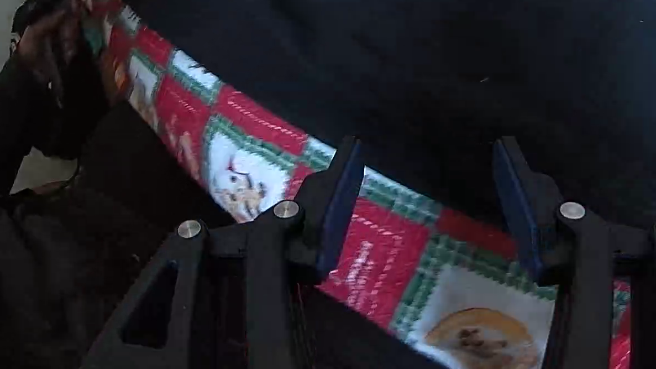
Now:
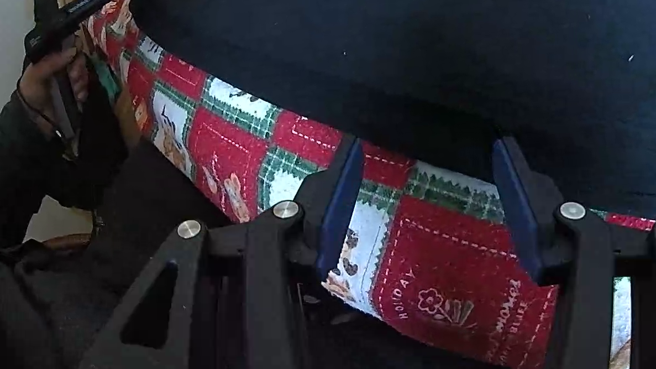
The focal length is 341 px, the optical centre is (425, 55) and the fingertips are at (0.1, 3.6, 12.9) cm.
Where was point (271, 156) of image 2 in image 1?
[213, 120]
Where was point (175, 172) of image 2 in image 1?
[146, 128]
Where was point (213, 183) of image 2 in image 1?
[173, 139]
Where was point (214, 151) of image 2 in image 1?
[175, 112]
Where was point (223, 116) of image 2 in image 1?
[182, 83]
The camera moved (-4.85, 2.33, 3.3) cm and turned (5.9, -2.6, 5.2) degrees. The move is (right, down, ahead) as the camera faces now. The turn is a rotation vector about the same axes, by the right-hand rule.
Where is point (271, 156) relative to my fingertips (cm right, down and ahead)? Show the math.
Same point in image 1: (213, 120)
Lens distortion: too large to triangulate
Depth ~ 17.1 cm
Right of the camera ~ -8.6 cm
Down from the camera ~ 5.6 cm
From the fingertips = (right, down, depth) - fingertips = (-8.6, 5.6, 17.1) - (0.1, 3.6, 12.9) = (-8.7, 2.0, 4.2) cm
If I closed now, would that point be between the fingertips? no
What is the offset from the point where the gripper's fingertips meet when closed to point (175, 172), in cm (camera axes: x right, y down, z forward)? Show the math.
Same point in image 1: (146, 128)
Lens distortion: too large to triangulate
Depth ~ 21.8 cm
Right of the camera ~ -21.2 cm
Down from the camera ~ 9.9 cm
From the fingertips = (right, down, depth) - fingertips = (-21.2, 9.9, 21.8) - (0.1, 3.6, 12.9) = (-21.3, 6.3, 8.9) cm
If I closed now, would that point be between the fingertips? no
